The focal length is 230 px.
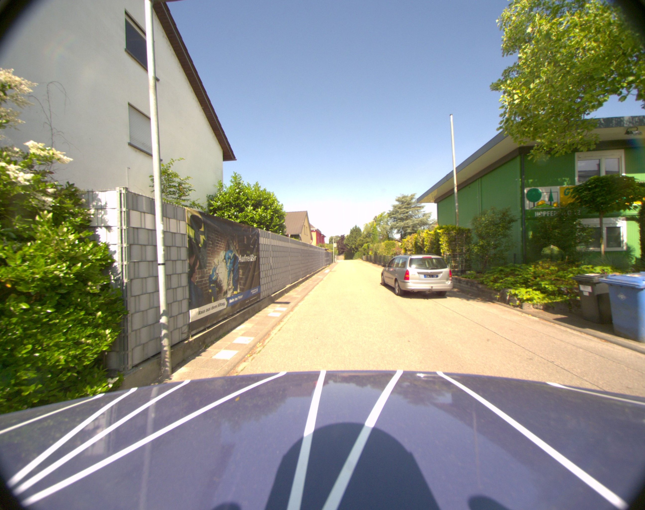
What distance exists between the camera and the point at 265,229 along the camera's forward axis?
1162 cm

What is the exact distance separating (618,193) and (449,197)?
348 inches

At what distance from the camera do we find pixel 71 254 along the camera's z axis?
6.44 ft

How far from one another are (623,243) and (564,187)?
323 cm

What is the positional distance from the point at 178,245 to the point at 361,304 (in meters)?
6.26

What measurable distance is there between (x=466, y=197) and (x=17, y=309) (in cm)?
1734

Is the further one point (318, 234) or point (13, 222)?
point (318, 234)

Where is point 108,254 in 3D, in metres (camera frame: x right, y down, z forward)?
(-2.32, -0.03, 2.44)

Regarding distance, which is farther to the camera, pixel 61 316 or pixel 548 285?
pixel 548 285

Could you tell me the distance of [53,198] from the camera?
2437 millimetres

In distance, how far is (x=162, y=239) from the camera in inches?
123

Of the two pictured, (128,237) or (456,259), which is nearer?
(128,237)

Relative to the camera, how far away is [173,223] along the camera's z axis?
3328 millimetres

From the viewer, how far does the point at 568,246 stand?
826 cm

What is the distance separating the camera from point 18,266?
1.96 m

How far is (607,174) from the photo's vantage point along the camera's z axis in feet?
38.2

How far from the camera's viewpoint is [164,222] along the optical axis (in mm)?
3145

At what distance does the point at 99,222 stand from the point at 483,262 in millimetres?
11476

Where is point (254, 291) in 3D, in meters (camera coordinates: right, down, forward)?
(-1.84, 0.89, 6.00)

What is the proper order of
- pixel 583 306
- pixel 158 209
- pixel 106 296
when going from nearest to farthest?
pixel 106 296
pixel 583 306
pixel 158 209

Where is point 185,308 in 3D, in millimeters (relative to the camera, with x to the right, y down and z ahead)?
(-2149, 792, 3512)

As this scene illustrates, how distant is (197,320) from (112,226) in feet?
6.30

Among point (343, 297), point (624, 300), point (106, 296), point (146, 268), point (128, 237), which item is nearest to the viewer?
point (106, 296)
